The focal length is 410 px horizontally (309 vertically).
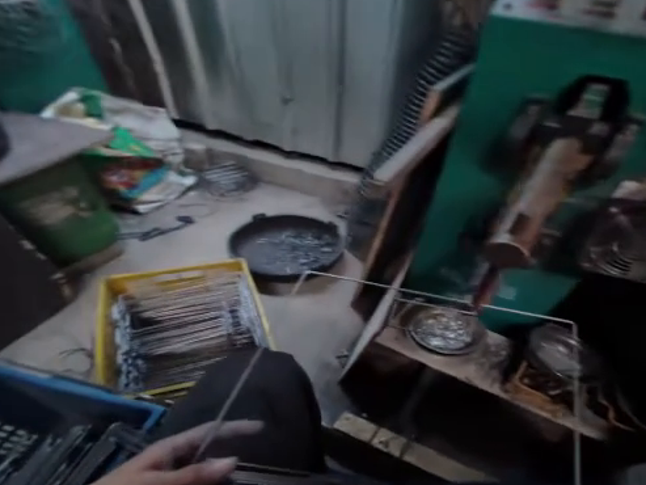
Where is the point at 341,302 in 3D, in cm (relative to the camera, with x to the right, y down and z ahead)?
(5.9, 24.5, 124.1)

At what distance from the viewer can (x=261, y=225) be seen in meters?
1.588

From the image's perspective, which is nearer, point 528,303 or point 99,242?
point 528,303

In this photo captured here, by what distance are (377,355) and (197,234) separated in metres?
0.889

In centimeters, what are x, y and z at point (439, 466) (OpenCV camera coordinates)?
(24.2, 61.8, 76.8)

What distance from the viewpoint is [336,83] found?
1.426 meters

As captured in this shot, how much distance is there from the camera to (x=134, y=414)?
77.7cm

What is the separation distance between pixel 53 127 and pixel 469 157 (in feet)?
4.081

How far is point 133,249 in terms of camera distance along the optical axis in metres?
1.549

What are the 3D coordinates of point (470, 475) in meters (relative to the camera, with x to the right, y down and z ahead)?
(0.297, 0.619, 0.733)

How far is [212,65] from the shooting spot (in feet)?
5.320

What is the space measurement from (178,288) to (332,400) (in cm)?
55.9

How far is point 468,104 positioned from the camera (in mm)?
643

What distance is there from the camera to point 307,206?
1554mm

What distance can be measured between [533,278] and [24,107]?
62.78 inches

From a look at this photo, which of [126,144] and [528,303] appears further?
[126,144]

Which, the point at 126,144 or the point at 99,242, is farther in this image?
the point at 126,144

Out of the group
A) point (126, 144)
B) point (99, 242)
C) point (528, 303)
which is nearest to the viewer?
point (528, 303)

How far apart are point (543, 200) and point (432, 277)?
0.559 m

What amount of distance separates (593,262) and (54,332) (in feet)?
4.530

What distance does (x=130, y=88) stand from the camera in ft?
6.055

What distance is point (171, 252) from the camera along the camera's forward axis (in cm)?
145.5

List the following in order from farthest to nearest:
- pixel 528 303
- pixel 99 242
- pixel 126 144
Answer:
pixel 126 144 > pixel 99 242 > pixel 528 303
